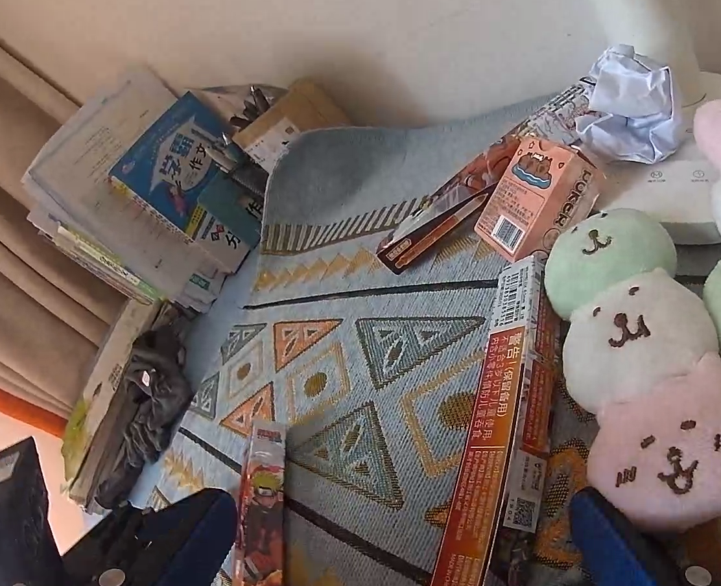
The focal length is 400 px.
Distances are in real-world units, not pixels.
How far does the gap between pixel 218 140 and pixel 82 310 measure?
0.39 m

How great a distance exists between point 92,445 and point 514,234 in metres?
0.48

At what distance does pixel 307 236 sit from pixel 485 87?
204 mm

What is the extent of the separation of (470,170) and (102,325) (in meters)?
0.66

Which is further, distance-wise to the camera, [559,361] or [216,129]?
[216,129]

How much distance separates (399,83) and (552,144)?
0.22 m

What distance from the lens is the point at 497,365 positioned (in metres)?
0.13

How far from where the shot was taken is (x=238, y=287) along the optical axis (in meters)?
0.44

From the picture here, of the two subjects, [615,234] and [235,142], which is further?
[235,142]

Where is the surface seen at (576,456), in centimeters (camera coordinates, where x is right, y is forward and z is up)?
(6.7, 10.4, -4.9)

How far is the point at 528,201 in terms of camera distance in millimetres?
152

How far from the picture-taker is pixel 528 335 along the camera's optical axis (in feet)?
0.41

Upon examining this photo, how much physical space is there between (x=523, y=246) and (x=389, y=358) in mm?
84

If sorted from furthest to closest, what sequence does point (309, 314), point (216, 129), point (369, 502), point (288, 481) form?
point (216, 129) → point (309, 314) → point (288, 481) → point (369, 502)

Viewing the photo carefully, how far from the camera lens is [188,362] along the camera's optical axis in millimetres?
409

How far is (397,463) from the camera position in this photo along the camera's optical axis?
0.15 meters

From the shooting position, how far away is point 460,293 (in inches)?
7.39

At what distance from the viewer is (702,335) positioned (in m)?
0.07

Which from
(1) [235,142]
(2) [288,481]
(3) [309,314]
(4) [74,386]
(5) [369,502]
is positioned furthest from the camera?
(4) [74,386]

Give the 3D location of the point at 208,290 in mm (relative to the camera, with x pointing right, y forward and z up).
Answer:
(-189, 475, 9)

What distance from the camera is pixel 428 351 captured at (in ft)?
0.58

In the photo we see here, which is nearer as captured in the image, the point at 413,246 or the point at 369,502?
the point at 369,502

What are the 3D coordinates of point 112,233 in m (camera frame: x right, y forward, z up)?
(-0.281, 0.391, 0.081)
